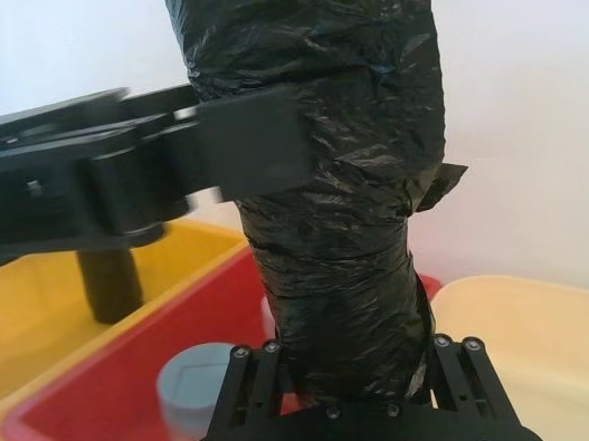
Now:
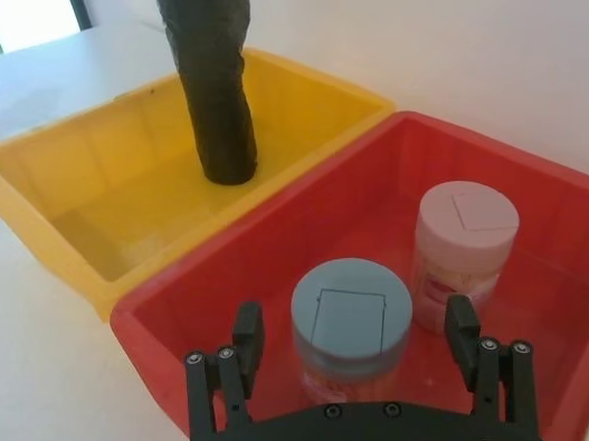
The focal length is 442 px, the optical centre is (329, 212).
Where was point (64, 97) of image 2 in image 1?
out of view
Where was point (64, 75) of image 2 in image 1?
out of view
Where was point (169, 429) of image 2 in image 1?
out of view
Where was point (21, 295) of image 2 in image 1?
out of view
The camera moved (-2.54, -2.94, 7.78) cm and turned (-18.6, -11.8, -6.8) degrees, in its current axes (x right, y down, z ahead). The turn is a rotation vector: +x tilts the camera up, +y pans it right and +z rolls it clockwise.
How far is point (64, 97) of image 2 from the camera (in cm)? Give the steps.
In image 1: out of view, so can't triangulate
Depth ≈ 46.9 cm
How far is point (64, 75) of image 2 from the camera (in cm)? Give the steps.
In image 1: out of view, so can't triangulate
Depth ≈ 50.3 cm
